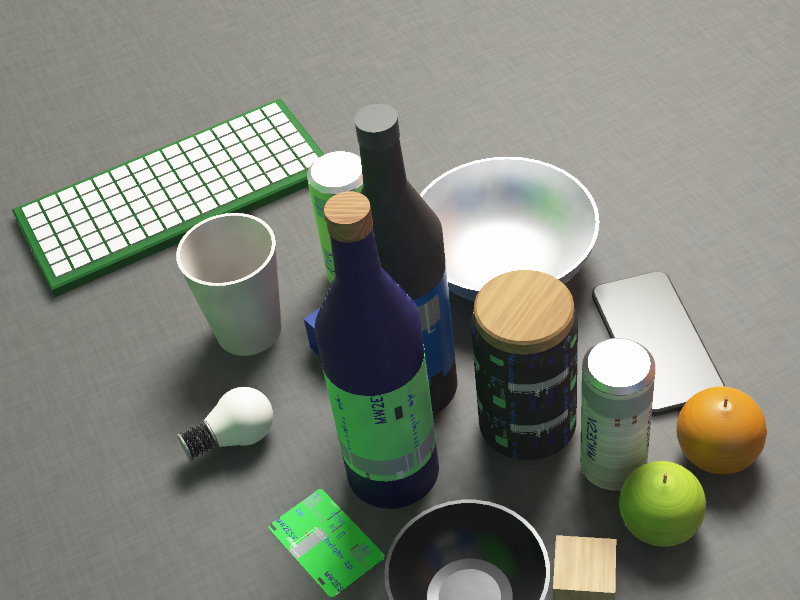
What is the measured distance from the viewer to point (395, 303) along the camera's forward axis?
0.880 metres

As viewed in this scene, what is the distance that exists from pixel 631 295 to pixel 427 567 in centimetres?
32.3

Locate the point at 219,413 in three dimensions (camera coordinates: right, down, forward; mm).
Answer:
(-148, 93, 1051)

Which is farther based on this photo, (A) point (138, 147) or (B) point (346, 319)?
(A) point (138, 147)

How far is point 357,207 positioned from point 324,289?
0.371 meters

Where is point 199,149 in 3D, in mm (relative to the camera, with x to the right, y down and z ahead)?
(-206, -154, 1311)

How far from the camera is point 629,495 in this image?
37.59 inches

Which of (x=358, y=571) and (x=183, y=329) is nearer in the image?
(x=358, y=571)

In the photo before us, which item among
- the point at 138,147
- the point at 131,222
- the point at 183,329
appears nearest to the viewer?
the point at 183,329

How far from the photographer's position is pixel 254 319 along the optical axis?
3.622ft

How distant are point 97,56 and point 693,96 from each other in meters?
0.668

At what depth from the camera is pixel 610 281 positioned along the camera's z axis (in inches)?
45.73

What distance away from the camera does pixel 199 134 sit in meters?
1.326

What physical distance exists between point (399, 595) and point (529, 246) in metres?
0.387

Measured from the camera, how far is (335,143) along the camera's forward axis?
1323mm

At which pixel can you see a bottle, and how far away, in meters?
(374,366), 0.887 meters

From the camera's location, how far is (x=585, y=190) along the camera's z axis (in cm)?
116.1

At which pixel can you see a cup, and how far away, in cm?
(229, 258), 114.0 cm

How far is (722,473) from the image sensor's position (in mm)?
995
